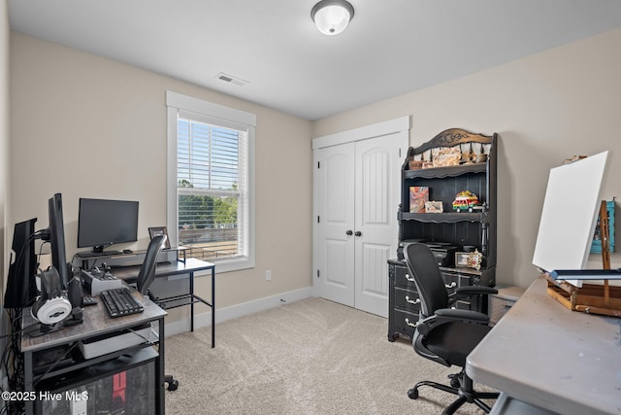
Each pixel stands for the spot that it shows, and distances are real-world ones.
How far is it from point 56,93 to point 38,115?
0.74 feet

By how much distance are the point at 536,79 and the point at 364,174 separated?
1.87 m

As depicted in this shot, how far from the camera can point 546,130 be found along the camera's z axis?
251 cm

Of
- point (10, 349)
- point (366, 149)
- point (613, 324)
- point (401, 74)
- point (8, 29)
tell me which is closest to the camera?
point (613, 324)

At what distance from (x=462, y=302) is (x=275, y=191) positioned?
2459 millimetres

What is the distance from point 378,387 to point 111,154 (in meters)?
2.90

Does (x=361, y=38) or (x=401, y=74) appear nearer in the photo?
(x=361, y=38)

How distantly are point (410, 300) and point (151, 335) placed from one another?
217 cm

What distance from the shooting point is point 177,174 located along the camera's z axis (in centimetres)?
309

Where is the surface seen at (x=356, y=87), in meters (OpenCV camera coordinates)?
(0.49, -1.28, 3.23)

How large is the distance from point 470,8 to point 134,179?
2.99m

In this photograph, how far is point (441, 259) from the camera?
106 inches

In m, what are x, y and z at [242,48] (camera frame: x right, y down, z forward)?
(-0.55, -1.29, 2.44)

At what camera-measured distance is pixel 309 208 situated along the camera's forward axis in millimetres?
4395

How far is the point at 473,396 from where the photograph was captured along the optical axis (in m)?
1.81

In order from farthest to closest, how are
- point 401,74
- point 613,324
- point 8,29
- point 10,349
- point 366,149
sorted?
point 366,149
point 401,74
point 8,29
point 10,349
point 613,324

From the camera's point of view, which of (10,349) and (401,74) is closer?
(10,349)

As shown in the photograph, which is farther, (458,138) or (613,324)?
(458,138)

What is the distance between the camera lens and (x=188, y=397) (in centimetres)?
201

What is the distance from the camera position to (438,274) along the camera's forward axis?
2.06 meters

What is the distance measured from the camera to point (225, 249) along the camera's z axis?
352 cm

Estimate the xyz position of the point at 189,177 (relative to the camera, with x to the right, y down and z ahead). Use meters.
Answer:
(-1.29, -0.32, 3.21)

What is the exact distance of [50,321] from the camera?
129cm
